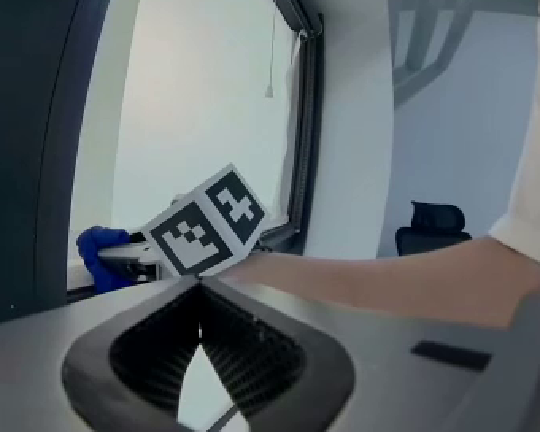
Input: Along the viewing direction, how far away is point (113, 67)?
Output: 22.0 cm
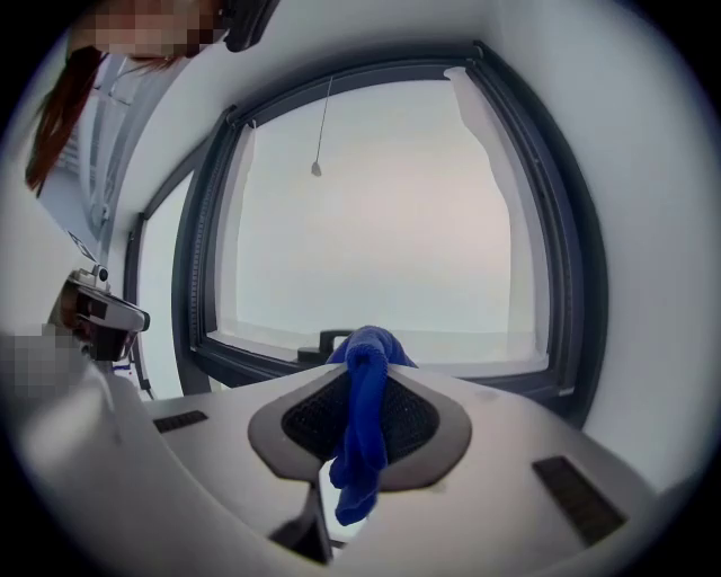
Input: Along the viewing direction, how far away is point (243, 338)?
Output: 38.7 cm
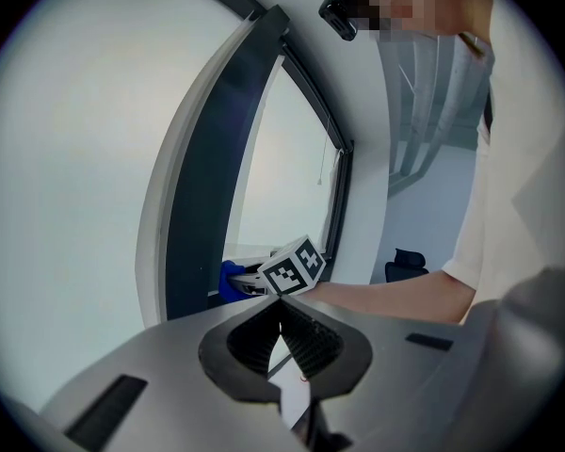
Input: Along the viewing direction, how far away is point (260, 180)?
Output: 42.5 cm
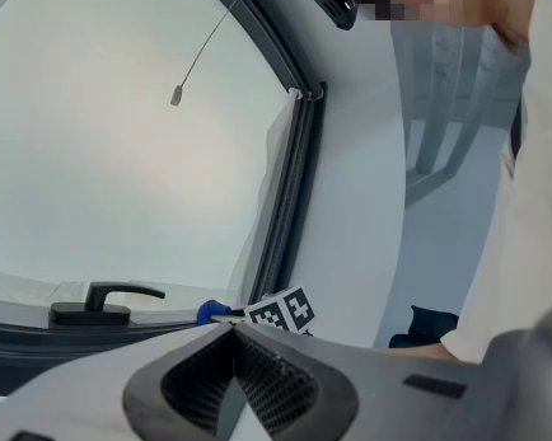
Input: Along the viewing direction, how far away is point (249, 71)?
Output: 44.6 cm
